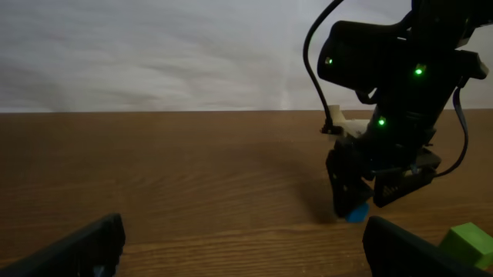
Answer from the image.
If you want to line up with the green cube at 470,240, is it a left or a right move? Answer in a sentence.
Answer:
In this image, the green cube at 470,240 sits on the gripper's right.
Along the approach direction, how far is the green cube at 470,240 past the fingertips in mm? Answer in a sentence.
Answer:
The gripper's remaining advance to be level with the green cube at 470,240 is 97 millimetres.
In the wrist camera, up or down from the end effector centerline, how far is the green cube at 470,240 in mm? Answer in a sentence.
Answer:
Relative to where the jaws point in the wrist view, the green cube at 470,240 is 103 millimetres down.
